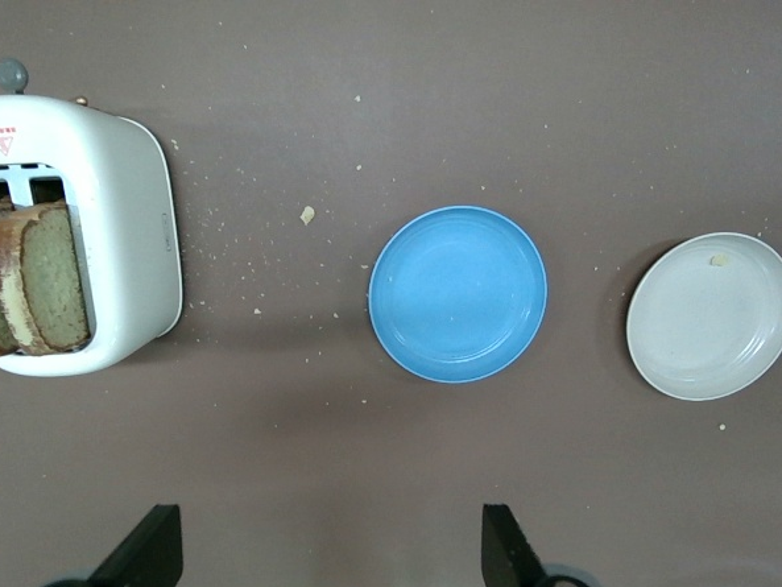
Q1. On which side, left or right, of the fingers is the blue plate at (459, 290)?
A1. right

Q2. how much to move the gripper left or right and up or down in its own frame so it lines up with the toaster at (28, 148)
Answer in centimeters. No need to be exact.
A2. 25 cm left and 17 cm up

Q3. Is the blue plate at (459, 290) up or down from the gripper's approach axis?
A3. up

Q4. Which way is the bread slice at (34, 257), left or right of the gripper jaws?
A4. left

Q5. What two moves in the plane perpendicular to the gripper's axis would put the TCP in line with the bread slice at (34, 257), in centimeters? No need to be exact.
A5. 22 cm left and 9 cm up

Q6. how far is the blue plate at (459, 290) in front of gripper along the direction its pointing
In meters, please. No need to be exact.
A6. ~0.43 m

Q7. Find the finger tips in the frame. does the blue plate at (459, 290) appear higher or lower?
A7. higher

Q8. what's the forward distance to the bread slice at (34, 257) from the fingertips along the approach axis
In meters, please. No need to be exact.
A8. ~0.20 m

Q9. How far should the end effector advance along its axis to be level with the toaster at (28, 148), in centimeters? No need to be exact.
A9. ~23 cm

